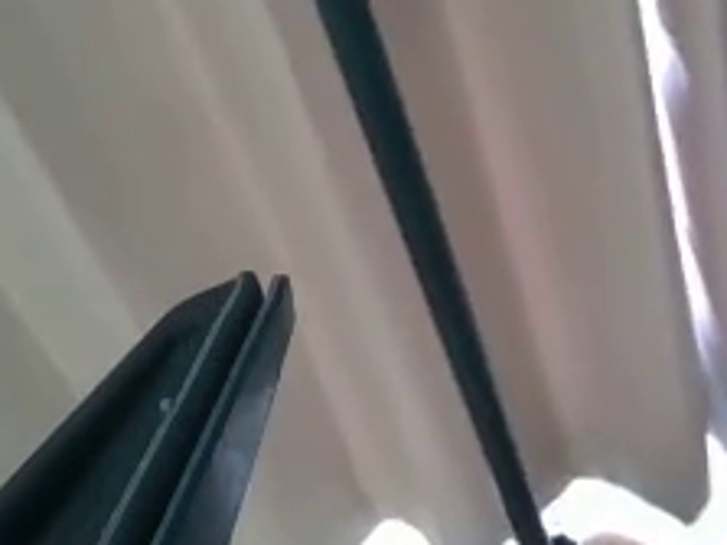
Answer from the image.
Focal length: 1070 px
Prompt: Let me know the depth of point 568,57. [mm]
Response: Roughly 656 mm.

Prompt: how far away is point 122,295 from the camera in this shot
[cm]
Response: Roughly 78 cm.

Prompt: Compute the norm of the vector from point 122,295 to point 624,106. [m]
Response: Roughly 0.36 m.

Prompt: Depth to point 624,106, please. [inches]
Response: Roughly 26 in.

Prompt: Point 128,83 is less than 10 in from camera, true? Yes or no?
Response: No.

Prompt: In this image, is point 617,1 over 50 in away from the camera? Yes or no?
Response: No.

